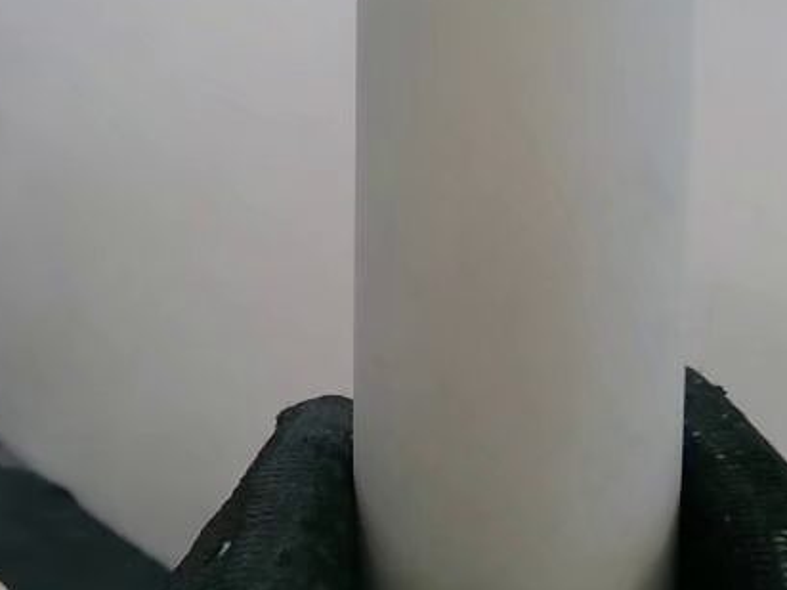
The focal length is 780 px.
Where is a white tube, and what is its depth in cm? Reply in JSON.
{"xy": [526, 33], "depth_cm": 6.0}
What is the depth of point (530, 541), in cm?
6.3
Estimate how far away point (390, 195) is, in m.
0.066
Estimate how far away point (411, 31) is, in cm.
6.3
